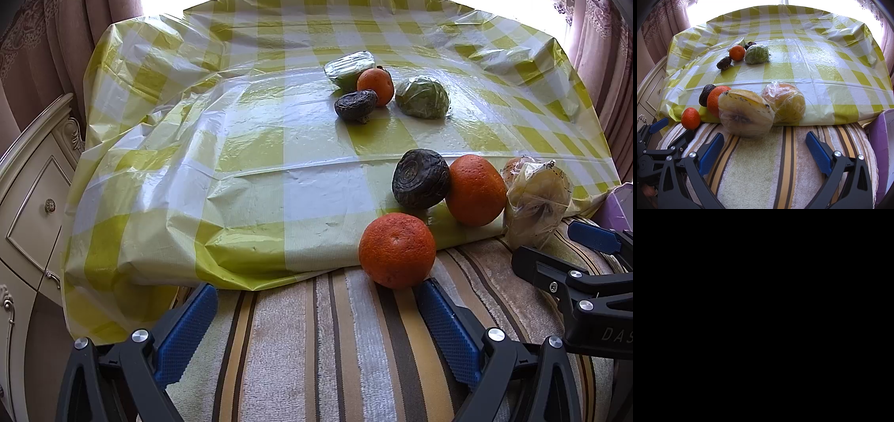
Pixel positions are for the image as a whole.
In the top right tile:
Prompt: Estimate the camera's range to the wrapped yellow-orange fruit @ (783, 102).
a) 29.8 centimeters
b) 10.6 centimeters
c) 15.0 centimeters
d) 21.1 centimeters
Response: b

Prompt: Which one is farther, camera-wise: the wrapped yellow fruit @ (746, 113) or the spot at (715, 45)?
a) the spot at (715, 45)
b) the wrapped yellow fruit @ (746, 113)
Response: a

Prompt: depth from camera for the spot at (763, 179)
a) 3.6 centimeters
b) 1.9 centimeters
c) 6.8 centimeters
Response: c

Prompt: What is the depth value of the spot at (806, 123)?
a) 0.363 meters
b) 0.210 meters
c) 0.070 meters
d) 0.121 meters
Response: d

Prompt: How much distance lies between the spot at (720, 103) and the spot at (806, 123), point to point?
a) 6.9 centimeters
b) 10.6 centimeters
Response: b

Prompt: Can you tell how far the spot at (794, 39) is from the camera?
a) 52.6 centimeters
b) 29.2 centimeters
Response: b

